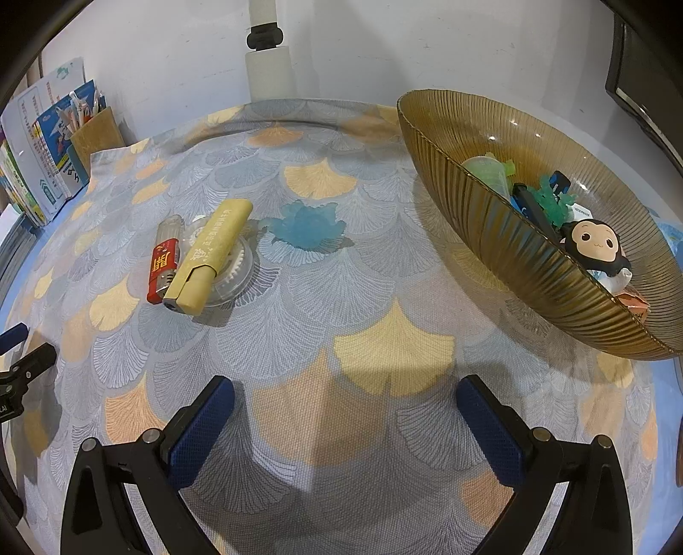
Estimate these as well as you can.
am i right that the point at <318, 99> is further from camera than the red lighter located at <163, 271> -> Yep.
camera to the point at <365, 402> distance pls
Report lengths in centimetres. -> I'd say 10.8 cm.
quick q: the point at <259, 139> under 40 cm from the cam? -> Yep.
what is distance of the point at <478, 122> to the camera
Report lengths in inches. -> Depth: 7.0 in.
